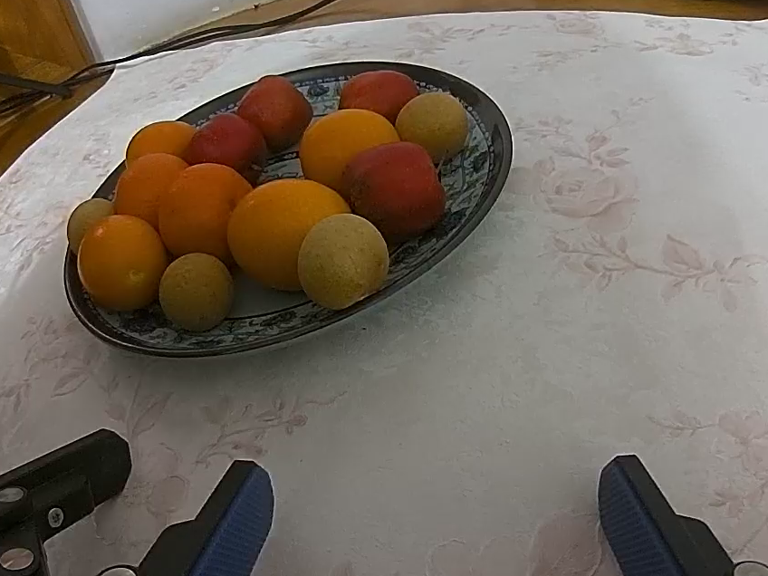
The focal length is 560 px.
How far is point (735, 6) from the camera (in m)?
0.331
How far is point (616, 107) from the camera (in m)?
0.229
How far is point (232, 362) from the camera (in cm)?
16.3
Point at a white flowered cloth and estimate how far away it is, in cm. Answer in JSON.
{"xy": [745, 266], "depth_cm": 15.9}
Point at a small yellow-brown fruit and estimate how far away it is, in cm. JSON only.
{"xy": [343, 263], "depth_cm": 13.6}
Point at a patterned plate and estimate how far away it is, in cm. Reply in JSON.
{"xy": [263, 320], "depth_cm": 16.2}
